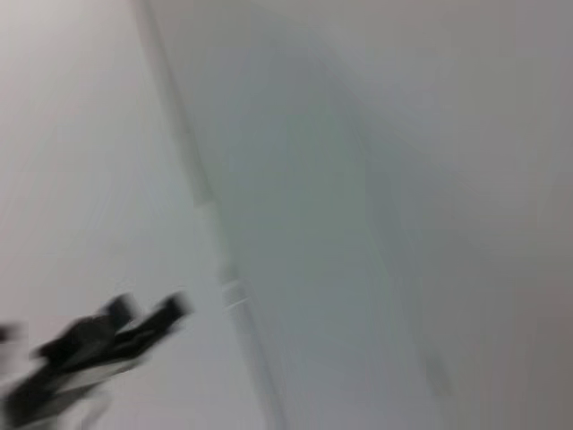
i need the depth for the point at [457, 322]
20.8 inches

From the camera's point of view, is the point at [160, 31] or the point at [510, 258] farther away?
the point at [160, 31]

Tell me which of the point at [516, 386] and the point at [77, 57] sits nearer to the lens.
the point at [516, 386]

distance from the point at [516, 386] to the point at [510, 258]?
4.9 inches

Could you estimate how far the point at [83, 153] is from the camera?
31.4 inches

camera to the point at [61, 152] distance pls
30.8 inches

